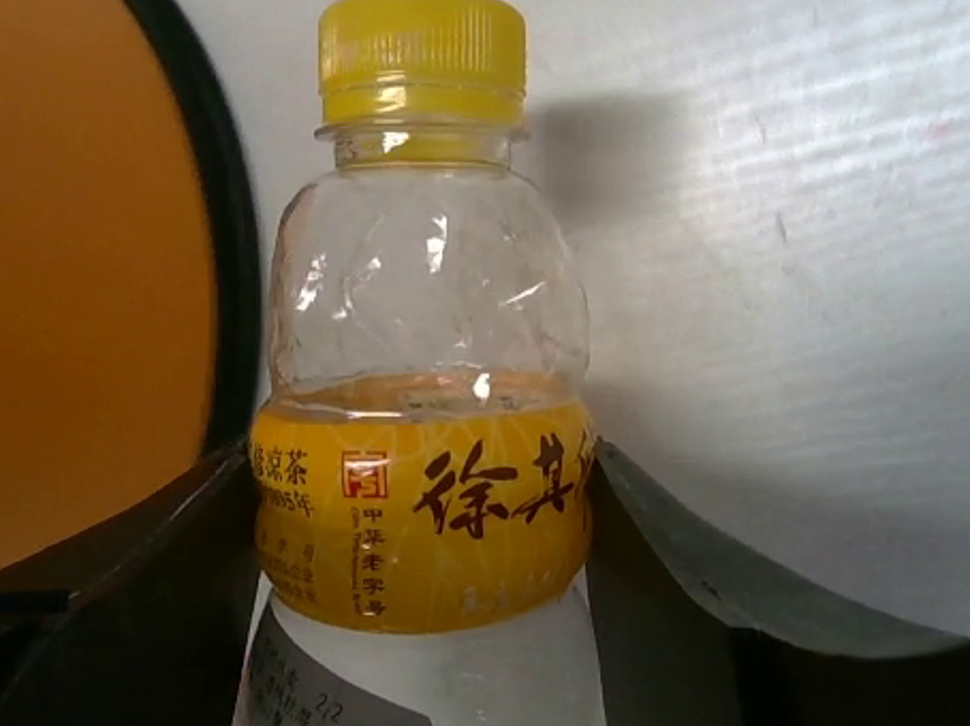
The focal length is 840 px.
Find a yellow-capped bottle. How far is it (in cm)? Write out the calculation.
Pixel: (417, 720)
Edge pixels: (255, 429), (590, 429)
Span in pixels = 590 - 255 = 335 px
True span ~ 4.9 cm
Distance = focal length * true span / span in pixels = 840 * 4.9 / 335 = 12.3 cm
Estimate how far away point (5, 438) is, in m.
0.163
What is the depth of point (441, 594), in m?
0.109
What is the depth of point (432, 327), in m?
0.112
